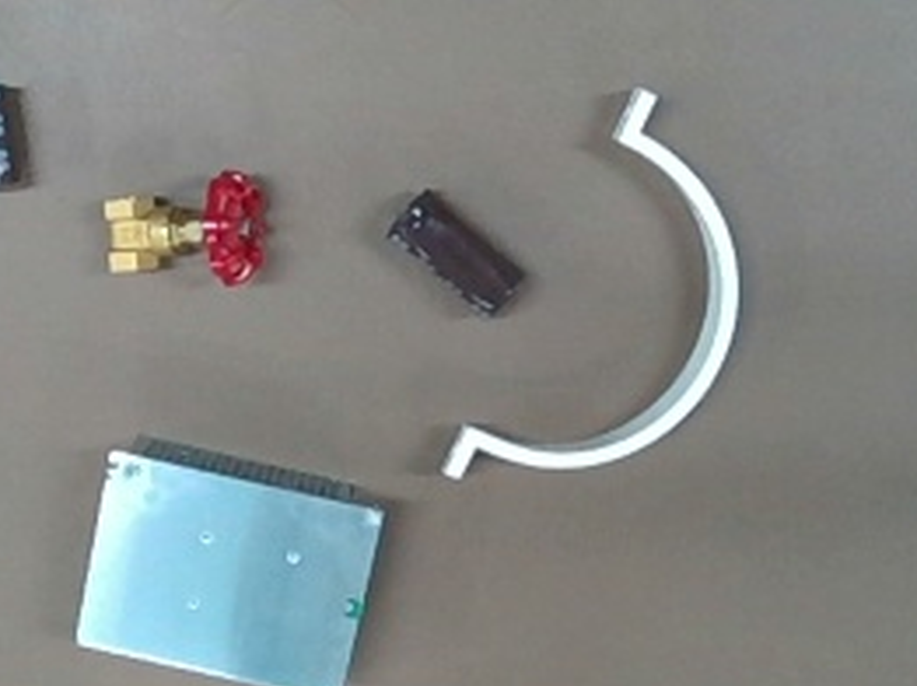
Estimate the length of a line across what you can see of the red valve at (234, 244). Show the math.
Actual size ≈ 5.0 cm
Edge pixels: (234, 173), (234, 285)
Size in pixels = 285 - 173 = 112 px
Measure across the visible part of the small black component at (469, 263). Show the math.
Actual size ≈ 6.1 cm
Edge pixels: (407, 211), (509, 296)
Size in pixels = sqrt((509 - 407)^2 + (296 - 211)^2) = 133 px
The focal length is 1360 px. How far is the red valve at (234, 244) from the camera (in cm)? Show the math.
Depth = focal length * actual size / size in pixels = 1360 * 5.0 / 112 = 60.7 cm
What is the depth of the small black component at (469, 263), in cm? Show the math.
Depth = focal length * actual size / size in pixels = 1360 * 6.1 / 133 = 62.4 cm
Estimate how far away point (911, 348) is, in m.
0.640
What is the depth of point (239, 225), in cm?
60.9
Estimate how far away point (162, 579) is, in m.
0.644
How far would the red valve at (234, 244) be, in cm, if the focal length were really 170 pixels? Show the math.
Depth = focal length * actual size / size in pixels = 170 * 5.0 / 112 = 7.6 cm
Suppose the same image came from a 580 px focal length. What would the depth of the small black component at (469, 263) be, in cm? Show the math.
Depth = focal length * actual size / size in pixels = 580 * 6.1 / 133 = 26.6 cm
